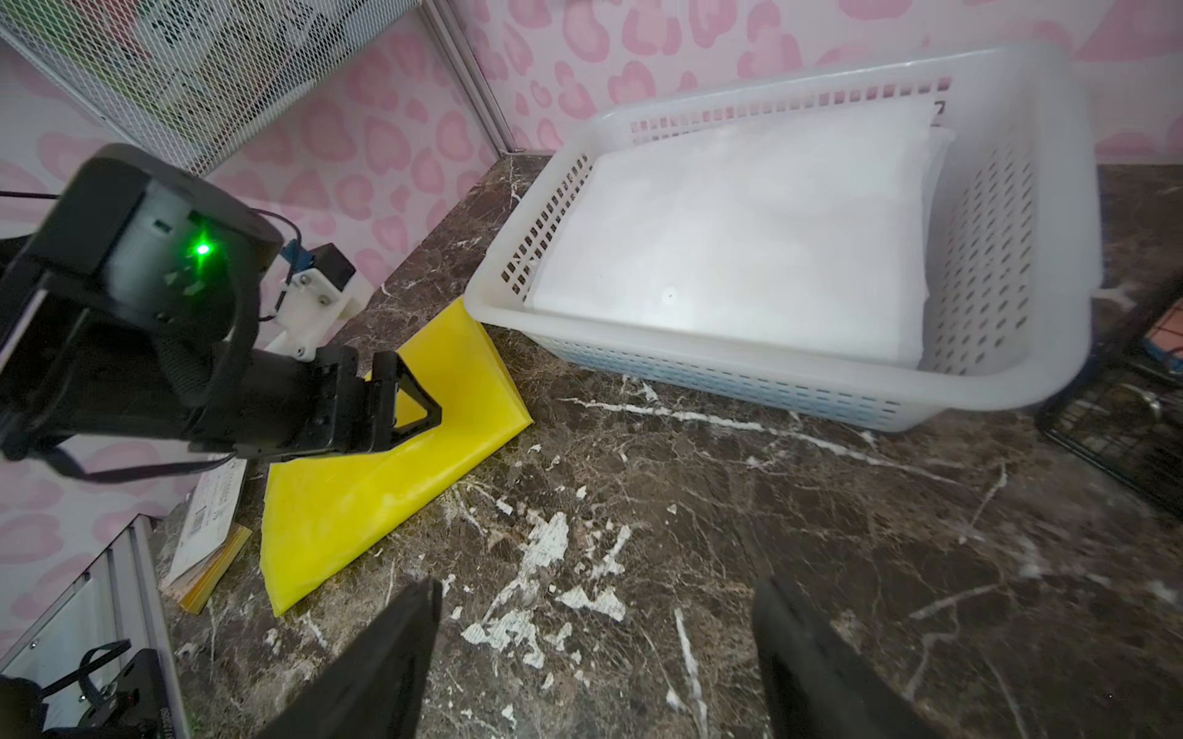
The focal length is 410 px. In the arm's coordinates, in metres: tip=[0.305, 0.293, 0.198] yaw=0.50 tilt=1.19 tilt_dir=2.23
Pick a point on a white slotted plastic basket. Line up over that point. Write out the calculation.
White slotted plastic basket: at (1012, 268)
Spot straight below the gripper: (710, 688)
Offset right in the image ≈ 0.188 m
Offset up in the image ≈ 0.149 m
Image right, in the arm's axes = (cos(yaw), sin(yaw)) = (cos(0.50), sin(0.50)) = (0.878, 0.479)
Image up, in the arm's axes = (-sin(yaw), cos(yaw)) = (-0.479, 0.878)
Move = offset right · image right + offset up · image up = 0.188 · (0.878, 0.479) + 0.149 · (-0.479, 0.878) = (0.094, 0.221) m
Target = tip + move = (0.305, 0.293) + (0.094, 0.221) = (0.399, 0.514) m
Distance to move = √(0.094² + 0.221²) = 0.240 m
Lined up before moving (within 0.02 m)? 0.240 ≥ 0.02, so no
